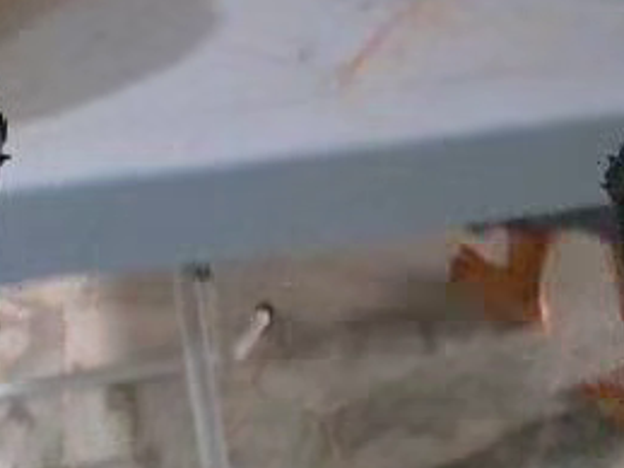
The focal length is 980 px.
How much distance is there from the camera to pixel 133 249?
31.8 cm

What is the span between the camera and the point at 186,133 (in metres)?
0.325

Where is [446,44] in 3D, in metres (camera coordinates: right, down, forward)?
(0.052, -0.074, 0.375)

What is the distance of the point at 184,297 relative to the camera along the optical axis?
818 mm

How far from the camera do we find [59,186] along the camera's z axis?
0.301m

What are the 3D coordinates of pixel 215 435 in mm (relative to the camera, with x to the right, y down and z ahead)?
(-84, 169, 844)

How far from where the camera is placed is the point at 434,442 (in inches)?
43.65

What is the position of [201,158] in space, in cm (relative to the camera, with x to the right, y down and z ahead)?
(-3.6, -2.5, 31.3)

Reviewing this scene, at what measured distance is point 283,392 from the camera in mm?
1170

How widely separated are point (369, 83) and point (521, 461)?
32.22 inches

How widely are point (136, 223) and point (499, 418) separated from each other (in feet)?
2.909

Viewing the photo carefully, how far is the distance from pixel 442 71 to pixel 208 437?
55.5 cm

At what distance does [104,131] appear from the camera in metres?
0.325

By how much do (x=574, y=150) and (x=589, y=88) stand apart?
1.00 inches

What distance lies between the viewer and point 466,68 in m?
0.359

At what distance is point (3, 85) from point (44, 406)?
87.0cm

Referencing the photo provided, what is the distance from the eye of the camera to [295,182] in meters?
0.320
